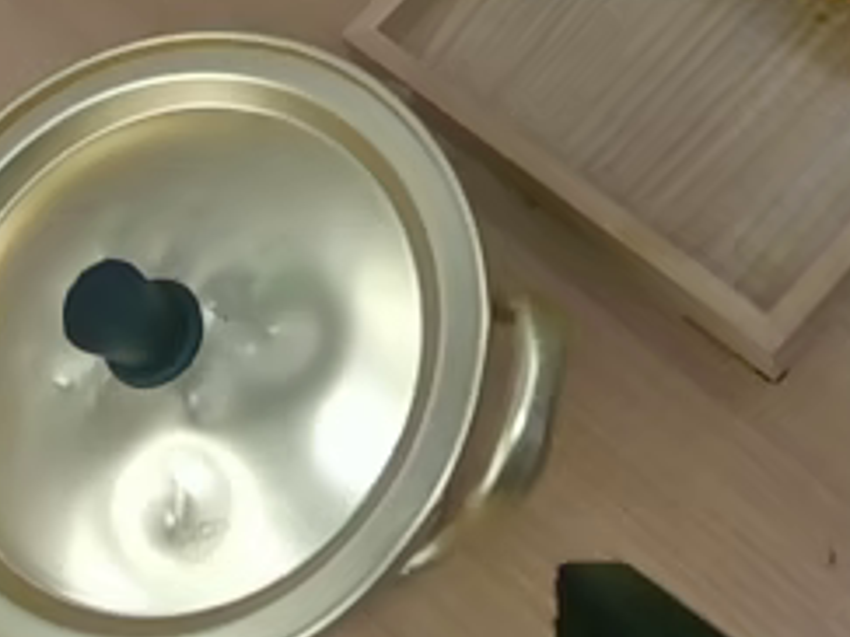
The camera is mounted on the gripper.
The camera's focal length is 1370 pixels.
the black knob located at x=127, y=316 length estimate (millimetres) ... 33
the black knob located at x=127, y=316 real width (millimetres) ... 23
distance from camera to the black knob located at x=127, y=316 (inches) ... 12.4
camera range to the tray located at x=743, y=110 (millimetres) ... 384
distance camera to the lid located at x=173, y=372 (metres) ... 0.330
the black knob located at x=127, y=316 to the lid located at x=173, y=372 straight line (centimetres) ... 2.3
